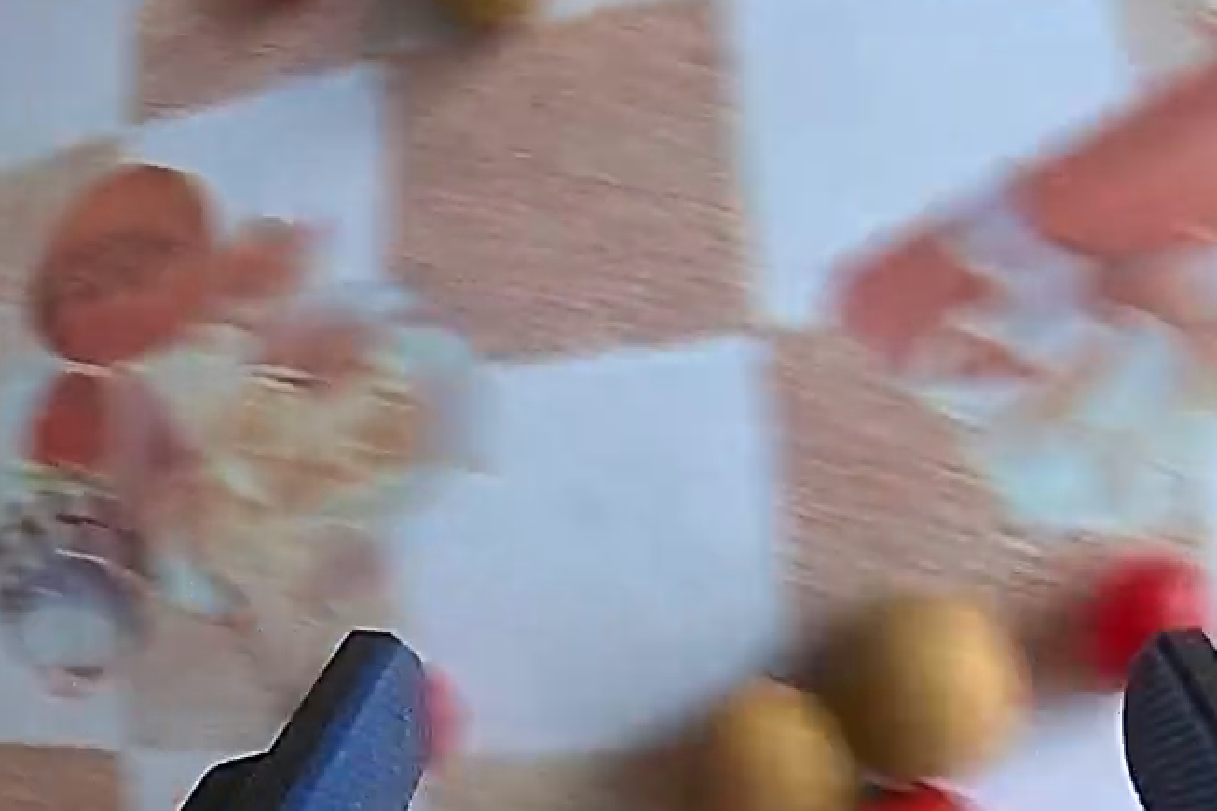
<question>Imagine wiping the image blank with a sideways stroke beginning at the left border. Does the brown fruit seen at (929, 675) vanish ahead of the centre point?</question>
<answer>No.</answer>
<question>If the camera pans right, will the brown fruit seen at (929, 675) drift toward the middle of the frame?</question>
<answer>Yes.</answer>
